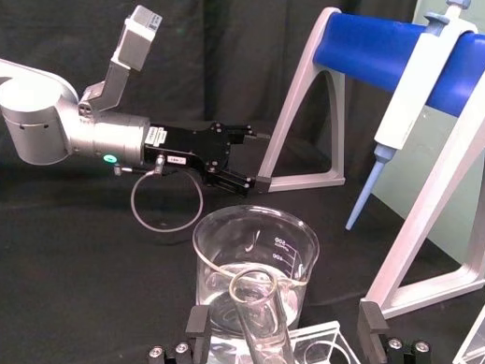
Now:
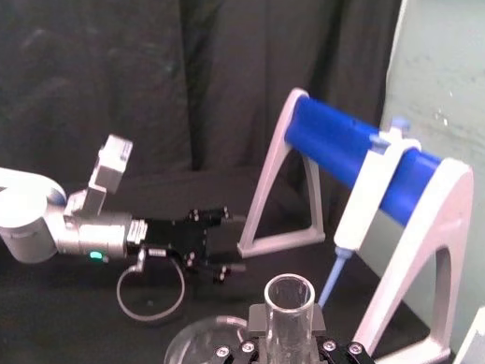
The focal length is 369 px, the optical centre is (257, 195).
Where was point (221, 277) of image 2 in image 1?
[246, 185]
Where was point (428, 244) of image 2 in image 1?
[484, 134]
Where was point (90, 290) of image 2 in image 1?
[99, 210]
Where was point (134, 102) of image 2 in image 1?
hidden
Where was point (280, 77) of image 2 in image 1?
[300, 26]
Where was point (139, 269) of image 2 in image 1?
[158, 172]
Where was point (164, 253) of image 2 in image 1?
[183, 161]
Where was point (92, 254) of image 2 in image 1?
[106, 157]
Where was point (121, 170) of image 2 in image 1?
[149, 40]
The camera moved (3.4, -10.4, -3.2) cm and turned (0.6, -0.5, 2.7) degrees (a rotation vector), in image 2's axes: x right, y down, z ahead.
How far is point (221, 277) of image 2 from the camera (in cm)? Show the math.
Match in image 1: (246, 185)
Lens distortion: small
With the camera's turn undone = (246, 185) rotated by (-0.6, 0.5, -2.7) degrees = (249, 189)
Shift in y = 189 - 277 = -88 px
Pixels from centre = 189 - 195 = -6 px
Depth = (focal length × move down - pixels from centre × move ahead) / shift = (369 × (-10.4) - (-6) × (-3.2)) / (-88) = (-3837.6 - 19.2) / (-88) = -3856.8 / (-88) = 43.8 cm
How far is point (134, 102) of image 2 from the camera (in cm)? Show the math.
Match in image 1: hidden, so can't triangulate
Depth ≈ 79.7 cm
